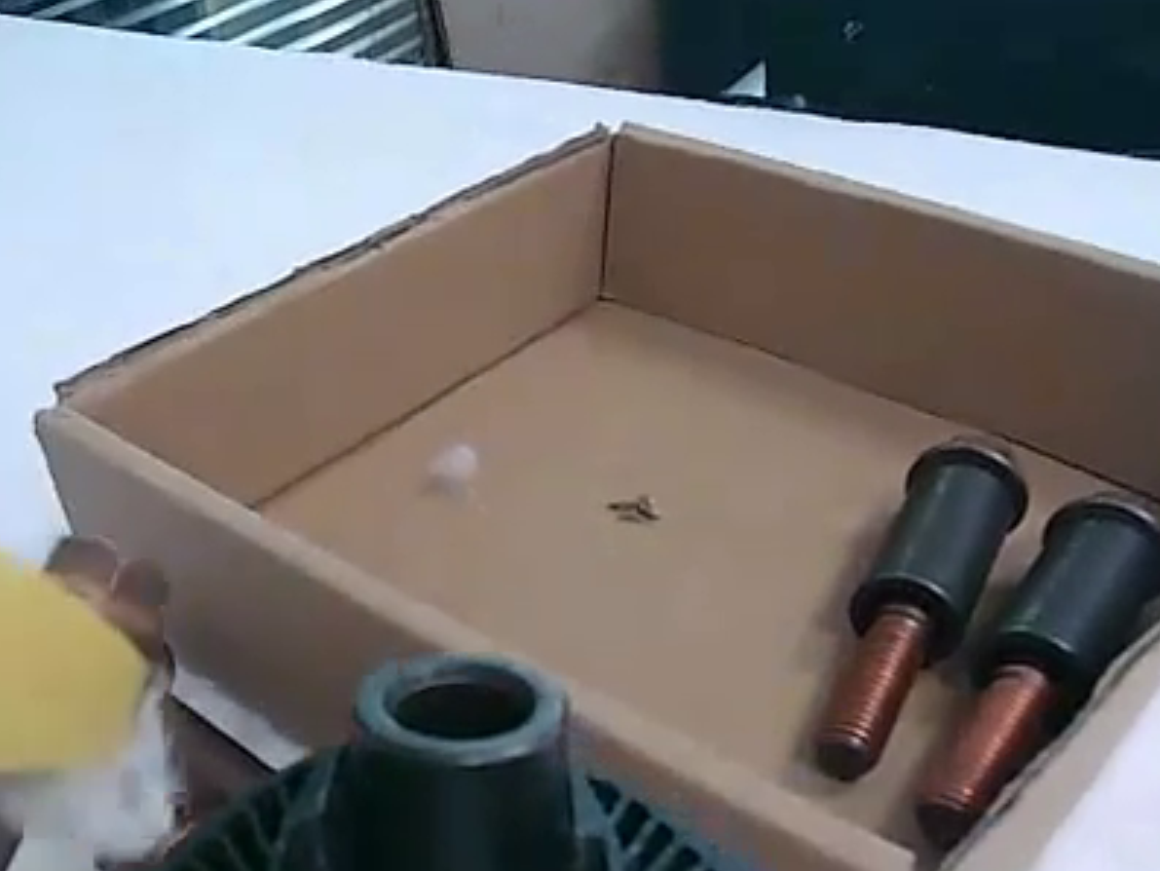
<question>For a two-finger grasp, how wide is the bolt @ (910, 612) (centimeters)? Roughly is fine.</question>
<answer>2 cm.</answer>
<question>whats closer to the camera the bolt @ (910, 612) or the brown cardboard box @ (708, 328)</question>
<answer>The bolt.</answer>
